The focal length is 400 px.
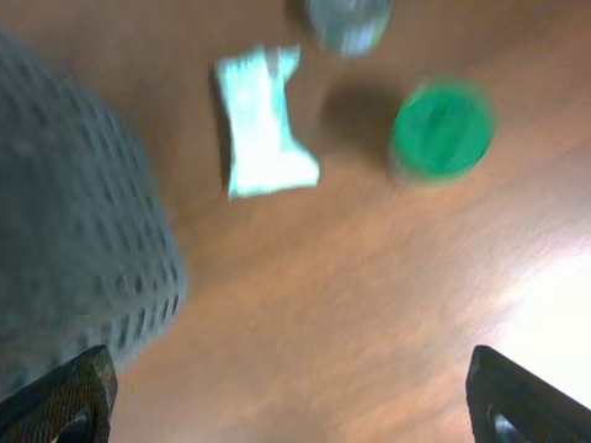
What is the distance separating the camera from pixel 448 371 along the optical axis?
349mm

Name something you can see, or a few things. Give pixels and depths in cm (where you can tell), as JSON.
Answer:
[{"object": "pale mint packet", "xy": [264, 123], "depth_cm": 34.7}, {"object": "basket", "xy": [14, 209]}]

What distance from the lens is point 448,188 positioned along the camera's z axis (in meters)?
0.354

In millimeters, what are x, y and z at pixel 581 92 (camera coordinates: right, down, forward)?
(244, -110, 339)

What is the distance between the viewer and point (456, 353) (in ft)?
1.145

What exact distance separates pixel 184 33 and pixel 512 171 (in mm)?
339

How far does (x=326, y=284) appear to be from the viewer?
36.9cm

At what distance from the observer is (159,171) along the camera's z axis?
39.9 cm

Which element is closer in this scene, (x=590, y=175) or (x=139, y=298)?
(x=139, y=298)

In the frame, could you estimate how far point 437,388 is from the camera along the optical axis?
0.351 metres

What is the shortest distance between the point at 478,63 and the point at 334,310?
256 mm

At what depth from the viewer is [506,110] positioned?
0.348 meters

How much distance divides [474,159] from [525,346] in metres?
0.179

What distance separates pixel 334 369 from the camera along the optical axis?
0.366 m

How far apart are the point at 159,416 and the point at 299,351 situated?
0.158 meters

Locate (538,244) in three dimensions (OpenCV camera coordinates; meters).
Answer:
(0.208, 0.019, 0.341)

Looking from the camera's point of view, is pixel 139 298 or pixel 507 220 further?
pixel 507 220
